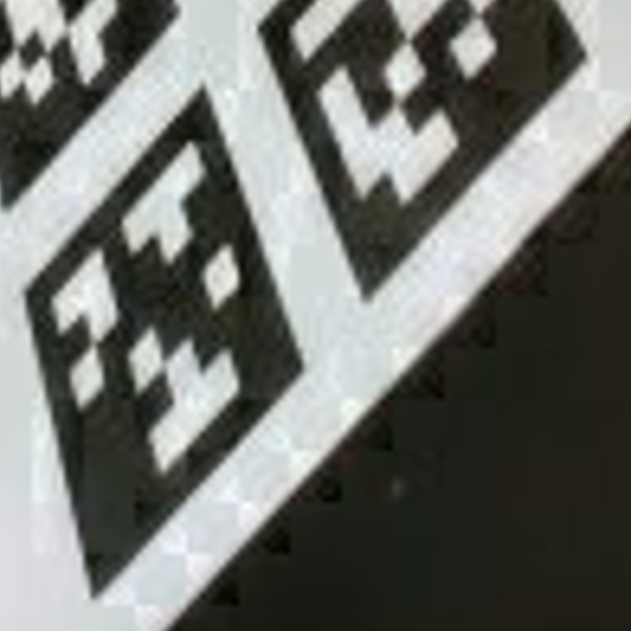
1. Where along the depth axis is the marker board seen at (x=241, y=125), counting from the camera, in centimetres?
21.1
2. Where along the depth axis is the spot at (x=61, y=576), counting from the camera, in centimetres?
19.3
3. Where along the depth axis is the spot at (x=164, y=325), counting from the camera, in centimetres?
20.3
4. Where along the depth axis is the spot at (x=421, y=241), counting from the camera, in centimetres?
19.2
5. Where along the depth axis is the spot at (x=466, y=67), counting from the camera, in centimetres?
19.9
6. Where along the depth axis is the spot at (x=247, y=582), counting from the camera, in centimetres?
18.3
